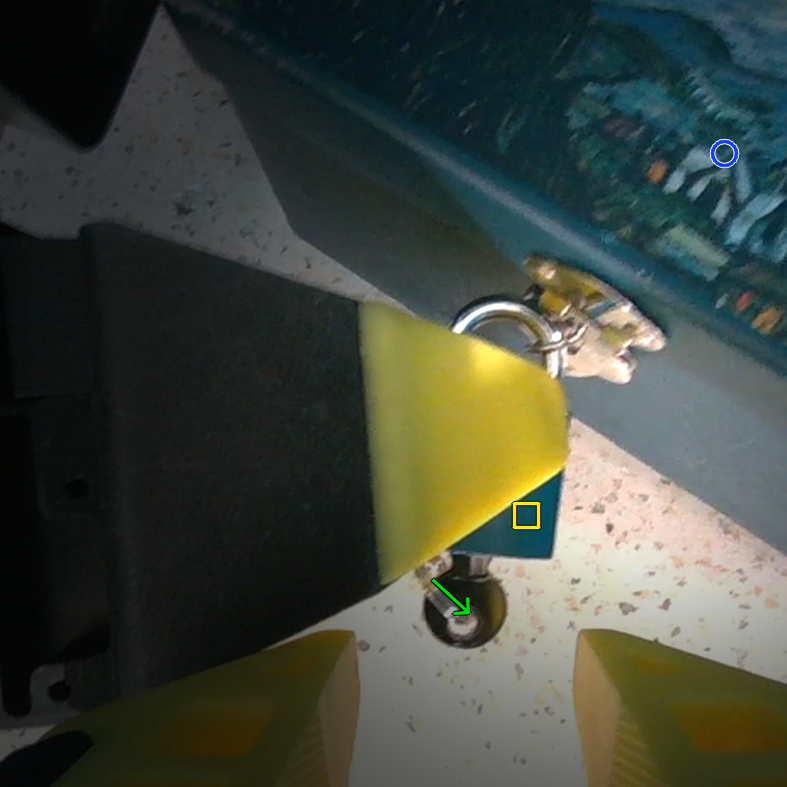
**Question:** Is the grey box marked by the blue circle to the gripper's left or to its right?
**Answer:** The answer is right.

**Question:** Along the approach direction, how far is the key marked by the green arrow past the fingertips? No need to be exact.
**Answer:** Close to 15 mm.

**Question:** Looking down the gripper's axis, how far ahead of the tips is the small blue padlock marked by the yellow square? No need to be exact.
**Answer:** Close to 19 mm.

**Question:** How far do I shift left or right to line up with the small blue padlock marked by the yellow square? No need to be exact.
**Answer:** Should be 10 mm right.

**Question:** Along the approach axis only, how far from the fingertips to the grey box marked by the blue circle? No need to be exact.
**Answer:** I'd say 29 mm.

